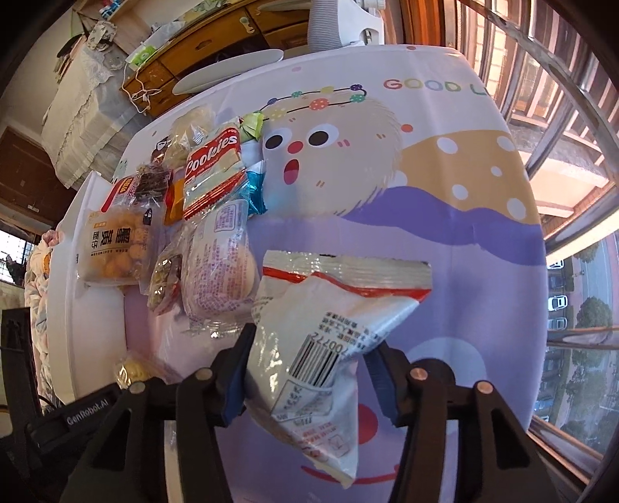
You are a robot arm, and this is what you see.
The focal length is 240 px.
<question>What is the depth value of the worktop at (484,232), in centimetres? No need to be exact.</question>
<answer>13cm.</answer>
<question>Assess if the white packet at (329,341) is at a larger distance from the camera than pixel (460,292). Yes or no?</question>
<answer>No.</answer>
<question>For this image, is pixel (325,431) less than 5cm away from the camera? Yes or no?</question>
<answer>No.</answer>
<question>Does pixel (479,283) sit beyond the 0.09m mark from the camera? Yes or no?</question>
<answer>Yes.</answer>
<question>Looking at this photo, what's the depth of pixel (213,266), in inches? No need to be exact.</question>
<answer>5in.</answer>
